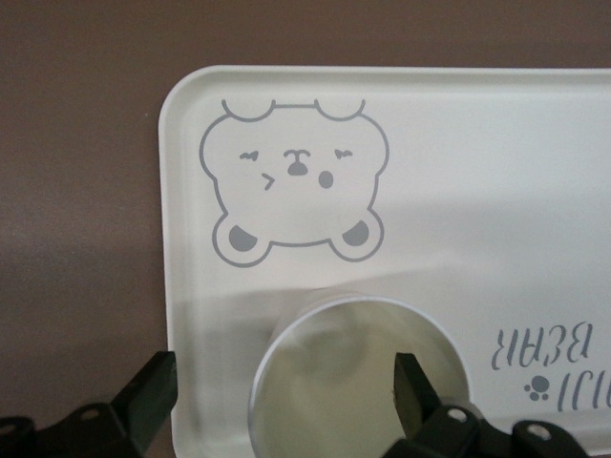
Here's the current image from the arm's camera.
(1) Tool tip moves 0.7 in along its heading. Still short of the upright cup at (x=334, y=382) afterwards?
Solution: yes
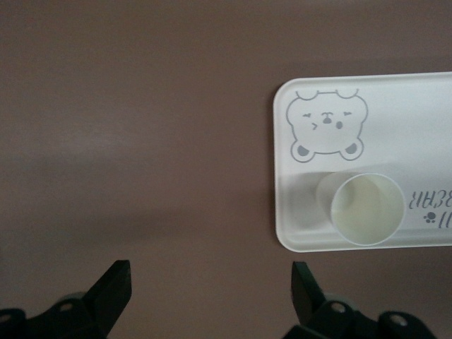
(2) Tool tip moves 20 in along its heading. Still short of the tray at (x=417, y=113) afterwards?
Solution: no
